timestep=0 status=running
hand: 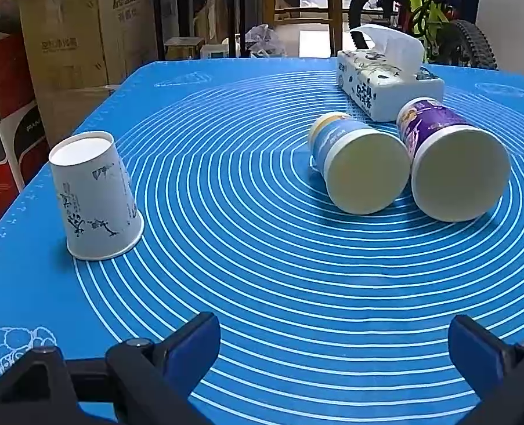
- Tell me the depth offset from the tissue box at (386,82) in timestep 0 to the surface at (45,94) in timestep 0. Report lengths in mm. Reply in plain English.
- The depth of the surface at (45,94) in timestep 0 minus the depth of the tissue box at (386,82) in timestep 0 comes out to 472 millimetres.
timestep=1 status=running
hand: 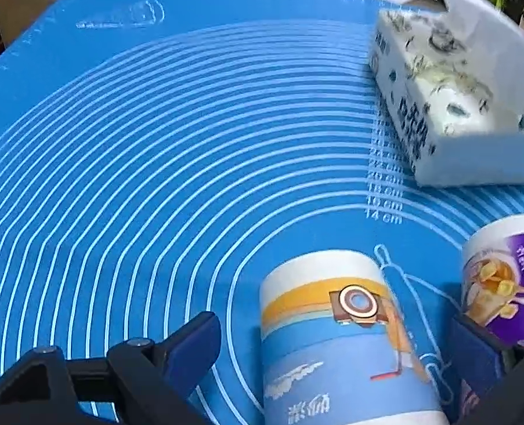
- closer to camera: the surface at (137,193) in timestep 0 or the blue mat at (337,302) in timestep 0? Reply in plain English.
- Comparing how far the surface at (137,193) in timestep 0 and the blue mat at (337,302) in timestep 0 are from the camera, the nearer is the blue mat at (337,302) in timestep 0.
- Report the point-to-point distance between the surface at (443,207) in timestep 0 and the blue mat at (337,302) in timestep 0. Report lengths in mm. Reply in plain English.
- The real-world distance between the surface at (443,207) in timestep 0 and the blue mat at (337,302) in timestep 0 is approximately 119 millimetres.
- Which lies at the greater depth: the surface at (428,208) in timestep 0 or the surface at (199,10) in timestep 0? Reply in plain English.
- Out of the surface at (428,208) in timestep 0 and the surface at (199,10) in timestep 0, the one further from the camera is the surface at (199,10) in timestep 0.
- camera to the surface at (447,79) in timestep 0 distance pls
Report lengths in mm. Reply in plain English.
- From where the picture was taken, the surface at (447,79) in timestep 0 is about 582 millimetres away.
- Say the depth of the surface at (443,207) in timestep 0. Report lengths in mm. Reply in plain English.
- The surface at (443,207) in timestep 0 is at a depth of 308 millimetres.
